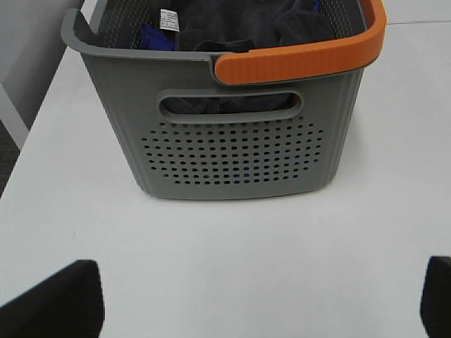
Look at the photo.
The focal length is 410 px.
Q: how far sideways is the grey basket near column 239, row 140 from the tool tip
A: Left: 17 millimeters
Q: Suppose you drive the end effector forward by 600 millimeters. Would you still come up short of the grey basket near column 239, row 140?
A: No
